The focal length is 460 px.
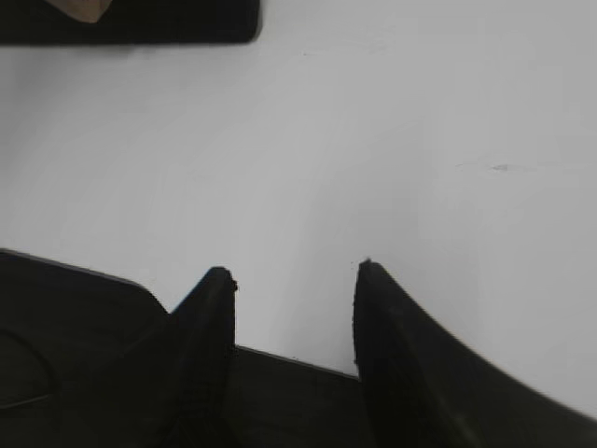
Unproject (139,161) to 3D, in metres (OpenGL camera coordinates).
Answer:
(-0.129, 0.037, -0.367)

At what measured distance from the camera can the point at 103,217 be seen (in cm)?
34.6

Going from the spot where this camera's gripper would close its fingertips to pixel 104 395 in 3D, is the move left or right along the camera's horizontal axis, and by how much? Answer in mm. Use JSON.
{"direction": "left", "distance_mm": 27}

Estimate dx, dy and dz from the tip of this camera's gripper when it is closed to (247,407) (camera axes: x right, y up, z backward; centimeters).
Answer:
(-3.3, -10.3, -17.5)

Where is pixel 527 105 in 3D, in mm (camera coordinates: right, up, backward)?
(192, 86, -390)

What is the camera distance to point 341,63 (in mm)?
410

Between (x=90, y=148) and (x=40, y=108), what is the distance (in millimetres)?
64

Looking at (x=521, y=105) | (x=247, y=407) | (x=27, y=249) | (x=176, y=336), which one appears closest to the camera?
(x=176, y=336)

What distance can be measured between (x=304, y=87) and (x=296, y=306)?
192 mm

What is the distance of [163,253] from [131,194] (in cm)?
5.7

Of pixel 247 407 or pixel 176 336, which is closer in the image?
pixel 176 336

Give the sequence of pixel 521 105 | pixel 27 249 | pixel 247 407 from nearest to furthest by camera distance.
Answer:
1. pixel 247 407
2. pixel 27 249
3. pixel 521 105

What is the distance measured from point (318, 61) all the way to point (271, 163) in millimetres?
113

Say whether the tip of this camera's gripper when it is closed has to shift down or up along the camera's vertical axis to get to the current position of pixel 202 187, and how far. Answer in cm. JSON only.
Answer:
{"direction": "up", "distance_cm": 4.1}

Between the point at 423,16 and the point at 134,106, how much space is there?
27.7 cm

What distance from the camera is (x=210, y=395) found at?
9.2cm

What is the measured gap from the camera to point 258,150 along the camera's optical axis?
37.1 cm

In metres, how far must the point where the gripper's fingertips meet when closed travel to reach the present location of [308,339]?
0.197

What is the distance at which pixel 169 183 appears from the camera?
1.176 ft

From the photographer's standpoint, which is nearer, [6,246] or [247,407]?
[247,407]

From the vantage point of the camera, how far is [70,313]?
31.7 centimetres

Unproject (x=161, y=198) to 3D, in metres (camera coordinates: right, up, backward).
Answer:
(-0.107, 0.007, -0.353)

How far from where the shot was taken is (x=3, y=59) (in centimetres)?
41.3

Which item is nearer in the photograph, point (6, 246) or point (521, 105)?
point (6, 246)

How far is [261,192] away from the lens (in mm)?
354

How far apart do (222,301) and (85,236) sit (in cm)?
27.9

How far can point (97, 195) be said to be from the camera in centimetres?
35.4
